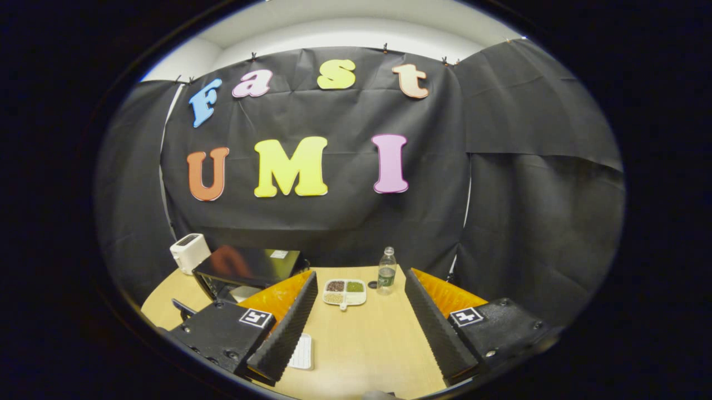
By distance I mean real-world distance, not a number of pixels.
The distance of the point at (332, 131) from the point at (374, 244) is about 0.620 m.
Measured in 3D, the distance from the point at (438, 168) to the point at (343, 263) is 0.701 m.
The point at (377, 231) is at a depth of 0.815 m.
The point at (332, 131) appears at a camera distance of 0.735 m.
